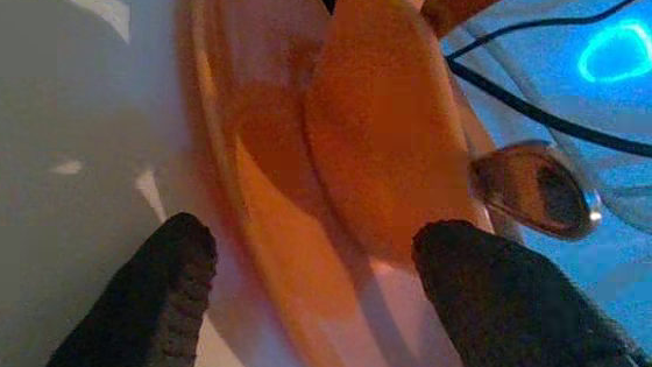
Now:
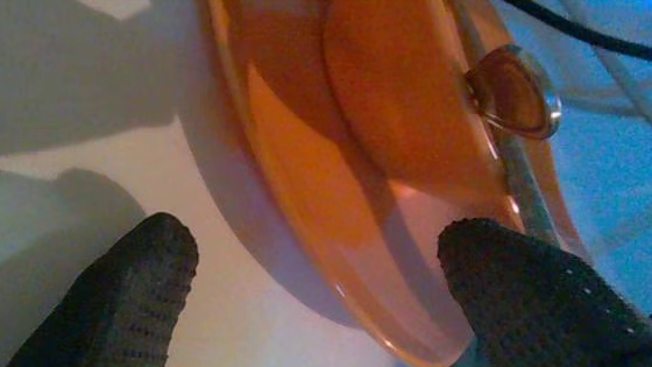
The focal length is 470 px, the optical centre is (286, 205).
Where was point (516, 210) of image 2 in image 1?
hidden
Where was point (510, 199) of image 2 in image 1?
hidden
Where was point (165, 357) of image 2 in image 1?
on the gripper
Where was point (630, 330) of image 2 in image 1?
on the gripper
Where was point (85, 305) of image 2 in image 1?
on the gripper
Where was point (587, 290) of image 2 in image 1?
on the gripper
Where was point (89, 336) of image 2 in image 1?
on the gripper
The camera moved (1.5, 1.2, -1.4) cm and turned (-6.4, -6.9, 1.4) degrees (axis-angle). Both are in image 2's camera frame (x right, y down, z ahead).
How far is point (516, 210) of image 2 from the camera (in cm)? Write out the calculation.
Match in image 1: hidden, so can't triangulate
Depth: about 12.8 cm
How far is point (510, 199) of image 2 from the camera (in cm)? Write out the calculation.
Match in image 1: hidden, so can't triangulate
Depth: about 12.9 cm
